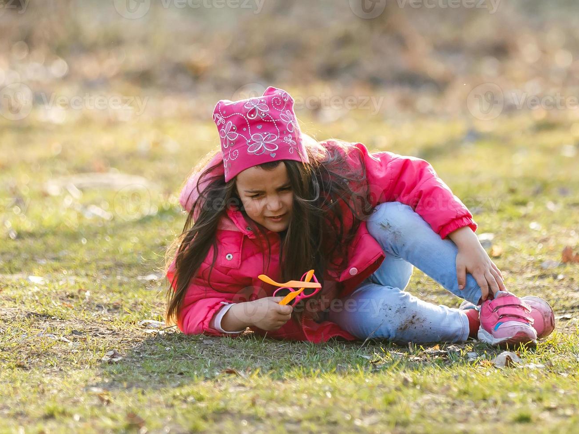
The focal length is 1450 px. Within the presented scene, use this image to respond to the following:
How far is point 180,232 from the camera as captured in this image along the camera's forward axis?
9.89 meters

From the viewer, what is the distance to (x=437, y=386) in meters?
4.99

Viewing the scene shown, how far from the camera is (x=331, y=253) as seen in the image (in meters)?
6.34

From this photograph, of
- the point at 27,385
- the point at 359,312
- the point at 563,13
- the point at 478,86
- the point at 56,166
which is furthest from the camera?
the point at 563,13

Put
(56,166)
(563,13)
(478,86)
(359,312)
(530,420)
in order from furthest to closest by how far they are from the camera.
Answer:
(563,13) > (478,86) > (56,166) > (359,312) > (530,420)

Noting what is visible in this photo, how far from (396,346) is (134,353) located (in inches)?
44.1

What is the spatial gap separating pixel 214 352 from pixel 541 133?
1120 cm

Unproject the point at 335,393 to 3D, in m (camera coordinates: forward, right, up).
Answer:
(4.83, 0.15, -0.59)

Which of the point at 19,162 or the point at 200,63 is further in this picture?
the point at 200,63

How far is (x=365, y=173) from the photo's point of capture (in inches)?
249

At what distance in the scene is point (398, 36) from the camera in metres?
22.9

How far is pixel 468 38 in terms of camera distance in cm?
2522

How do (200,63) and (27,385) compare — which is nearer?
(27,385)

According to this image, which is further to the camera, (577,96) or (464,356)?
(577,96)

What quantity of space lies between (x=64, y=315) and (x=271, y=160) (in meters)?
1.70

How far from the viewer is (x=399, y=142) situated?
52.1ft

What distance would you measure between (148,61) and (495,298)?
1651 cm

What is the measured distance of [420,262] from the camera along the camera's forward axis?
610cm

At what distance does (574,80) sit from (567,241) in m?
13.2

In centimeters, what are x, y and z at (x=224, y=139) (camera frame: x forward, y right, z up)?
(592, -27, 32)

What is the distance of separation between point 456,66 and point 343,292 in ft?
57.0

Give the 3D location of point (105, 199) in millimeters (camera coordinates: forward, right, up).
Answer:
(12084, -1532, 142)

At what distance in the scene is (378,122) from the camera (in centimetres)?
1841
